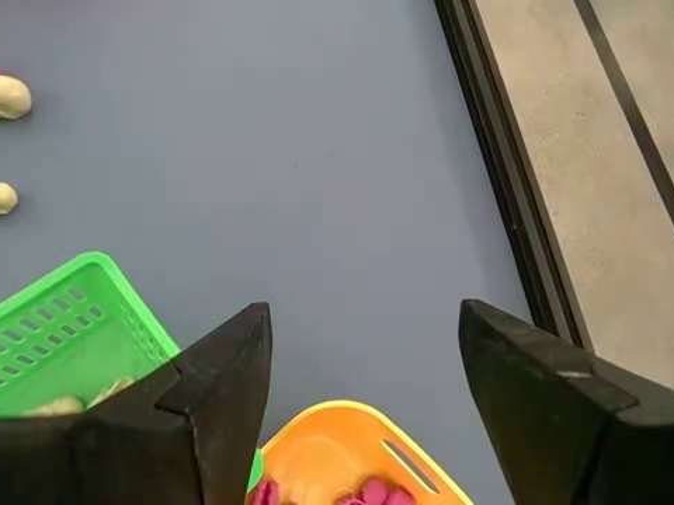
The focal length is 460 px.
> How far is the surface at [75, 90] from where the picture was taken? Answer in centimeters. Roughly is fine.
26
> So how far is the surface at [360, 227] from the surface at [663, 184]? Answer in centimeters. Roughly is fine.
155
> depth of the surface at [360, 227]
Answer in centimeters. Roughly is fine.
27
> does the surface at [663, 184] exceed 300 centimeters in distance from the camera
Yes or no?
No.
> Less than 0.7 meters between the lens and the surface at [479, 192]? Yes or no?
Yes.
